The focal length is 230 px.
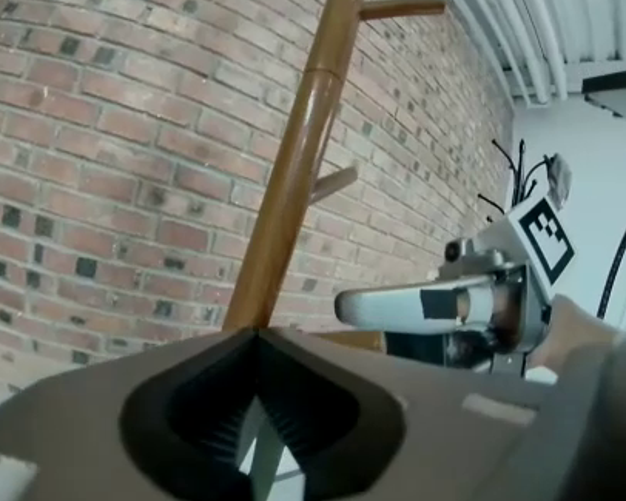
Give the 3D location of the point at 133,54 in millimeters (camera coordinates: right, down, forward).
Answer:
(-315, -363, 253)

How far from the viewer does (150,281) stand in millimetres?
404

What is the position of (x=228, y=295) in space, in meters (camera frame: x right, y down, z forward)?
(-0.192, 0.109, 0.518)

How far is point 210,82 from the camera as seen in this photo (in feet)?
1.167

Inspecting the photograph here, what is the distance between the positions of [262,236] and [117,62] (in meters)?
0.463

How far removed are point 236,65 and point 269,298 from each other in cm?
48.2

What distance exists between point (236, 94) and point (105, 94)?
26.2cm

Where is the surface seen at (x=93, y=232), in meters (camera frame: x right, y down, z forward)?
(-0.405, -0.023, 0.313)

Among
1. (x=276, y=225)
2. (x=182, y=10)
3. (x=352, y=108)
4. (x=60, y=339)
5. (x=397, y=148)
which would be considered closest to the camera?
(x=276, y=225)

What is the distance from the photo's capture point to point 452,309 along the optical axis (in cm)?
13.8

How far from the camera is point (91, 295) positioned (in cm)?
33.8

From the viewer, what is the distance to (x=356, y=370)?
2.86 inches

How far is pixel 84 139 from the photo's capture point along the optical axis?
25.5 cm

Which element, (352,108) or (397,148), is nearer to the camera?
(352,108)

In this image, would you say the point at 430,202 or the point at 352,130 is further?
the point at 430,202

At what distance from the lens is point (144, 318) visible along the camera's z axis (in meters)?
0.416

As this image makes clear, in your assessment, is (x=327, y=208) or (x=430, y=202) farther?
(x=430, y=202)

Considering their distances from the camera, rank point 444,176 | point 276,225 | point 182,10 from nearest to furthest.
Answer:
point 276,225, point 182,10, point 444,176

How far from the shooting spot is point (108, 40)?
8.44 inches

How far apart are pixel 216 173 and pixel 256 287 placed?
1.173ft

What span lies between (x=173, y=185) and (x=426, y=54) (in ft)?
3.336

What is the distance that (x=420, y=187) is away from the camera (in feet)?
2.729

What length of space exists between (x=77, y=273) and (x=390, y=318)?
0.524m
